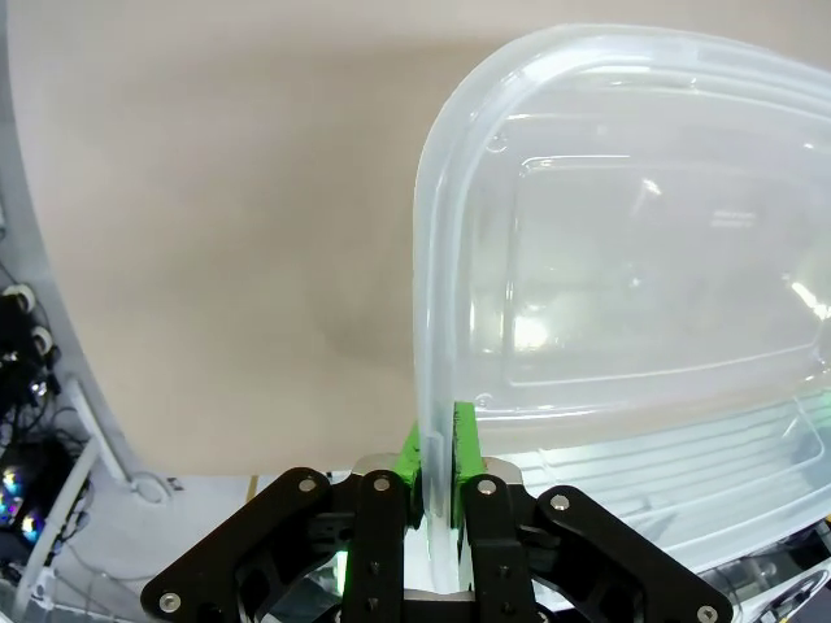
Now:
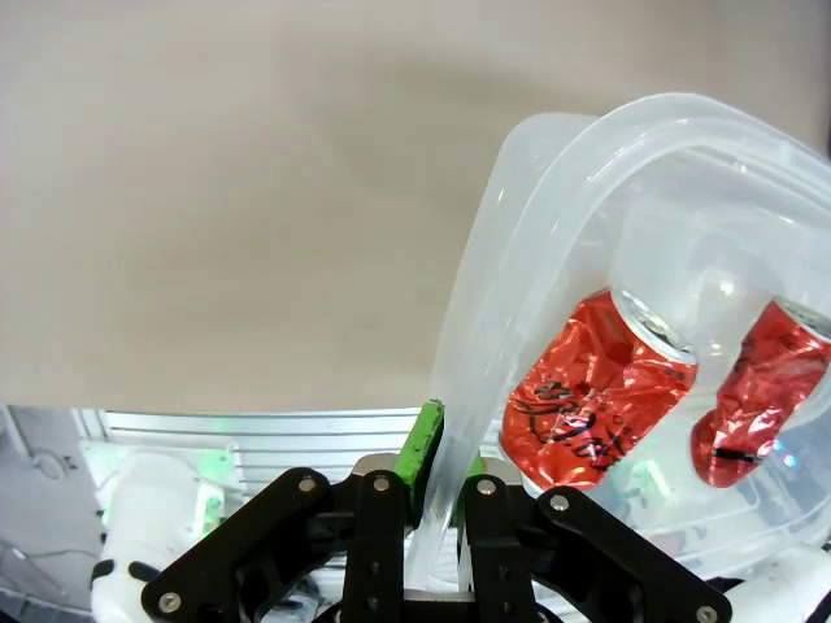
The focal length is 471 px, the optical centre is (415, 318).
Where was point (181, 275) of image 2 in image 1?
[677, 233]
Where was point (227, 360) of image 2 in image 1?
[689, 353]
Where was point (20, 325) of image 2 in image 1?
[324, 334]
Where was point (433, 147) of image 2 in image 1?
out of view
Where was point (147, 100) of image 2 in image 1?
out of view
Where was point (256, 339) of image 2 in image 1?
[730, 321]
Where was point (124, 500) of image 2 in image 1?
hidden
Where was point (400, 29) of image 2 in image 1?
out of view
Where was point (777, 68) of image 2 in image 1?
out of view
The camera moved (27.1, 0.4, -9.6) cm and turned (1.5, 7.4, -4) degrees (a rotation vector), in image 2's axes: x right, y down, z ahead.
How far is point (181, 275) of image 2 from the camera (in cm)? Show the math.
In image 1: (677, 233)
Lens distortion: too large to triangulate
Depth by eye ~ 31.1 cm
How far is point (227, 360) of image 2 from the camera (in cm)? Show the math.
In image 1: (689, 353)
Lens distortion: too large to triangulate
Depth by eye ~ 35.0 cm
